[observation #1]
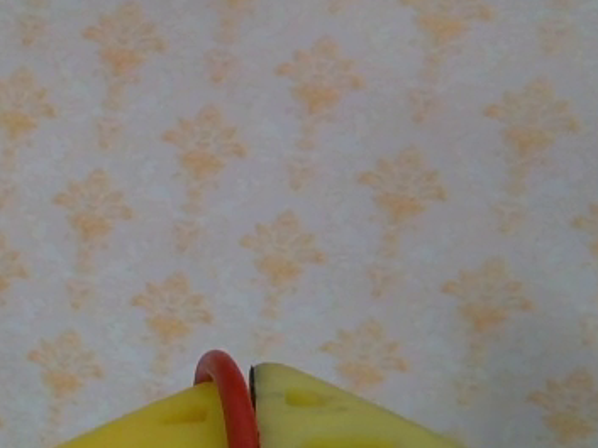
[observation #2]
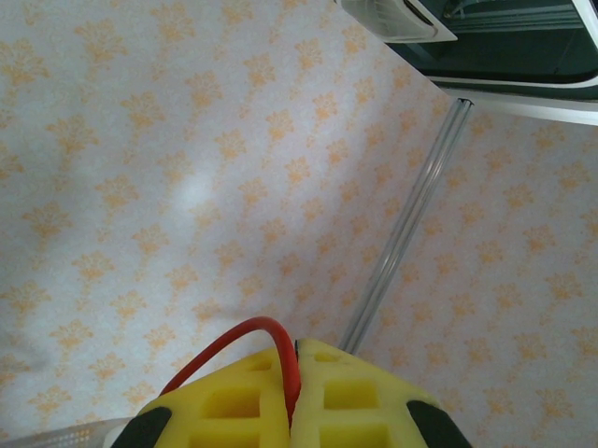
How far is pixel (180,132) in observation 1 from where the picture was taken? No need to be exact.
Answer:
466 millimeters
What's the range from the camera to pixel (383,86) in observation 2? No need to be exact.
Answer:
716 millimeters
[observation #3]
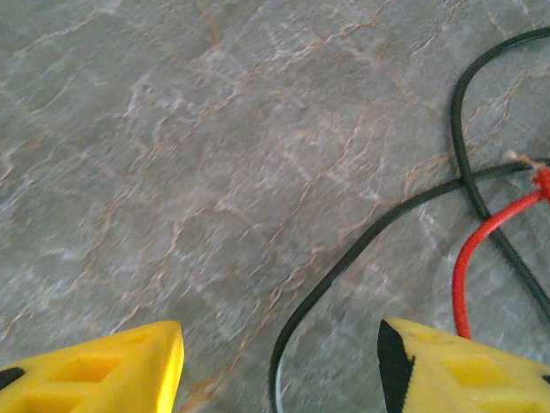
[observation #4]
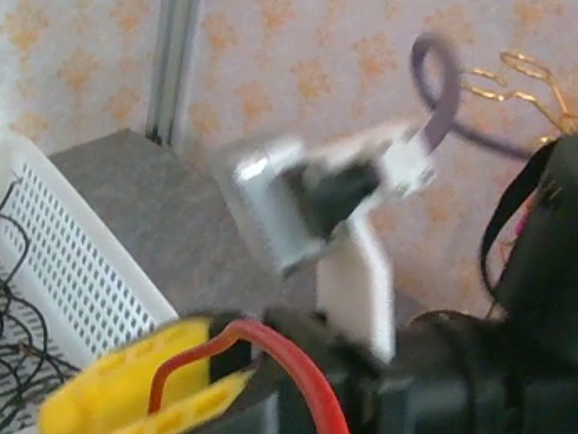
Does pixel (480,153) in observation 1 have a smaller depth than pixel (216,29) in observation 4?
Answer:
yes
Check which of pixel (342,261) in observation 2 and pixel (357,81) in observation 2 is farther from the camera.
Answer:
pixel (342,261) in observation 2
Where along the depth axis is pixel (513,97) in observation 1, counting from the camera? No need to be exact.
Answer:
446 millimeters
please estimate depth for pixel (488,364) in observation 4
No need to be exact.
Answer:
213 millimeters
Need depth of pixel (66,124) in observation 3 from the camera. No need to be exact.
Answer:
112 millimeters
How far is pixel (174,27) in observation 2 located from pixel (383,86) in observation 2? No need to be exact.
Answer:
403 millimeters
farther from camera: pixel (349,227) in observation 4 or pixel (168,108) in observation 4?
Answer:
pixel (168,108) in observation 4
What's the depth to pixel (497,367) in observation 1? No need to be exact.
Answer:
477 millimeters
